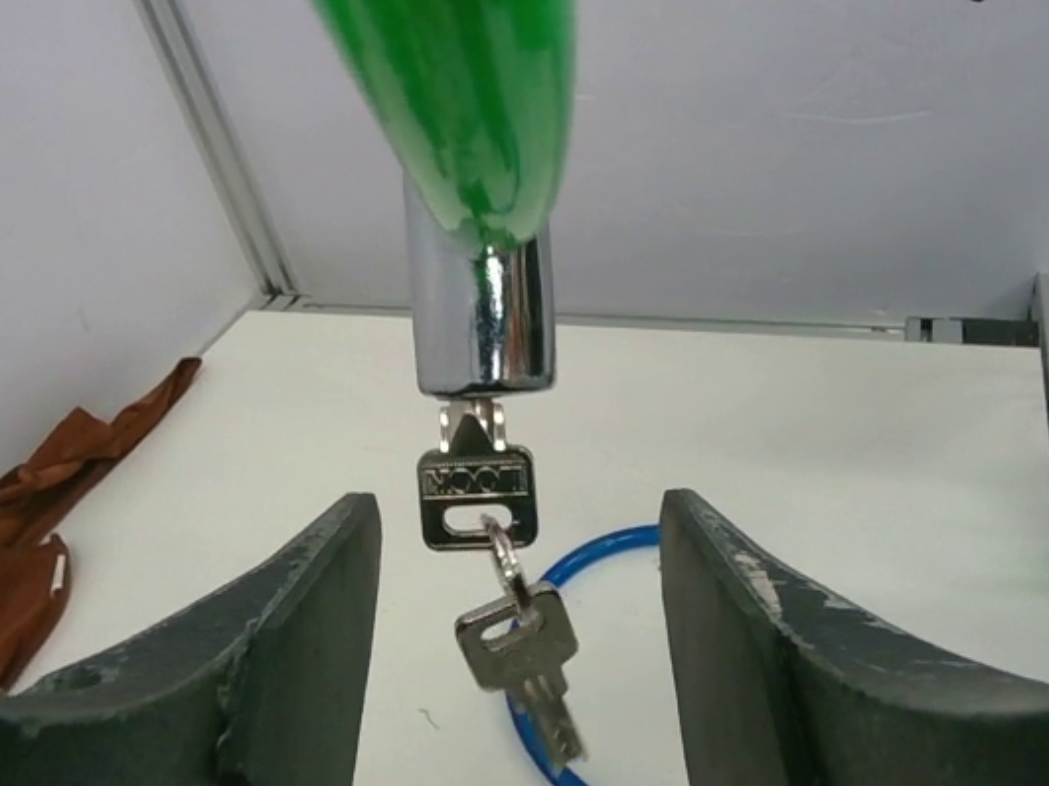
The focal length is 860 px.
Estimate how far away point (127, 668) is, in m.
0.076
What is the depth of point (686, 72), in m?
0.646
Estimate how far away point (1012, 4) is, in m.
0.548
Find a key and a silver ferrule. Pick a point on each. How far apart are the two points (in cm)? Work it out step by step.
Key: at (475, 472), depth: about 12.8 cm
Silver ferrule: at (481, 289), depth: about 11.8 cm
Difference in the image plane: about 2.6 cm
Depth difference = 12.8 - 11.8 = 1.0 cm
Straight-line distance = sqrt(difference in the image plane^2 + depth difference^2) = sqrt(2.6^2 + 1.0^2) = 2.8 cm
